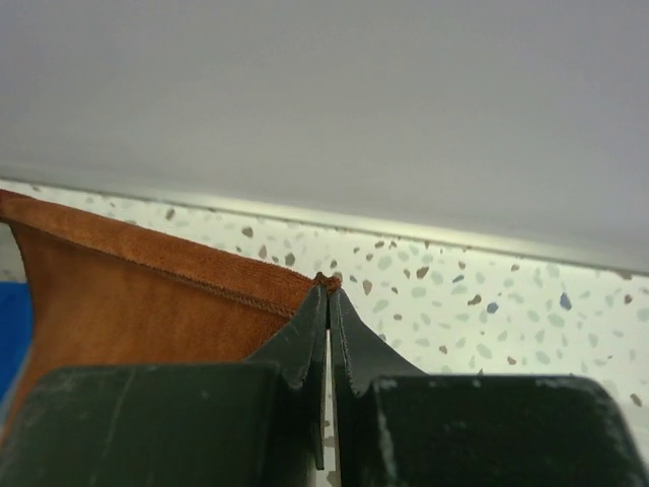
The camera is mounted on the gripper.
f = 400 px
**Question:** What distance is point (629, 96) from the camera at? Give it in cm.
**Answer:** It's roughly 31.8 centimetres from the lens.

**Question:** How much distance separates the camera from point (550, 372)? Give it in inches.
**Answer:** Maybe 1.3 inches.

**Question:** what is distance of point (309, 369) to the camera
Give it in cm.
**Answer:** About 7.6 centimetres.

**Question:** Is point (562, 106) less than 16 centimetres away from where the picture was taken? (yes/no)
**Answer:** No

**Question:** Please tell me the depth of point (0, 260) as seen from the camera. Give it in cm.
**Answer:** The depth is 58.8 centimetres.

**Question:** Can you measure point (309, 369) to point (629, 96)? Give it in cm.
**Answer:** It's about 37.3 centimetres.

